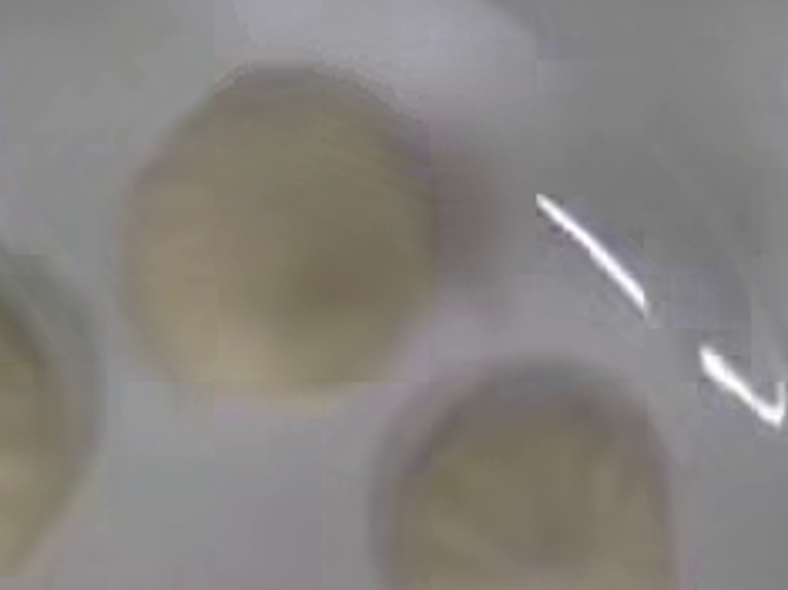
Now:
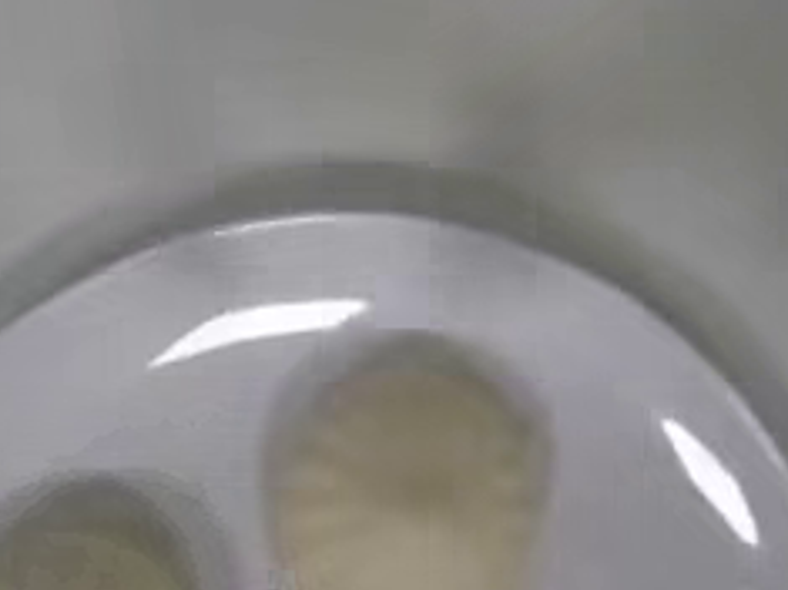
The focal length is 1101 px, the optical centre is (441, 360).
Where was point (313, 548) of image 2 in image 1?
[176, 314]
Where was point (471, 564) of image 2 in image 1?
[354, 321]
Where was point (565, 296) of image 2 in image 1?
[429, 15]
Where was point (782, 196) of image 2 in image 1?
out of view
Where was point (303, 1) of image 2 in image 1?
out of view
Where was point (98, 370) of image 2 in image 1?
out of view
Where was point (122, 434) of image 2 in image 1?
out of view
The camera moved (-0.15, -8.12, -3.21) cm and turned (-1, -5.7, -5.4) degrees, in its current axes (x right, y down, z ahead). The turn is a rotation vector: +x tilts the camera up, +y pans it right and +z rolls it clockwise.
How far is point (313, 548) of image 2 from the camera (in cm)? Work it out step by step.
Match in image 1: (176, 314)
Lens distortion: small
Without the rotation = (176, 314) rotated by (1, 5.7, 5.4) degrees = (295, 277)
Disparity in y = 277 - 548 = -271 px
Pixels from centre = 277 - 360 = -83 px
Depth = (focal length × move down - pixels from centre × move ahead) / disparity = (1101 × (-8.12) - (-83) × (-3.21)) / (-271) = (-8940.12 - 266.43) / (-271) = -9206.55 / (-271) = 34.0 cm
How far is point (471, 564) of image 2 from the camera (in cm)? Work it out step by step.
Match in image 1: (354, 321)
Lens distortion: small
Without the rotation = (354, 321) rotated by (1, 5.7, 5.4) degrees = (468, 299)
Disparity in y = 299 - 564 = -265 px
Pixels from centre = 299 - 360 = -61 px
Depth = (focal length × move down - pixels from centre × move ahead) / disparity = (1101 × (-8.12) - (-61) × (-3.21)) / (-265) = (-8940.12 - 195.81) / (-265) = -9135.93 / (-265) = 34.5 cm
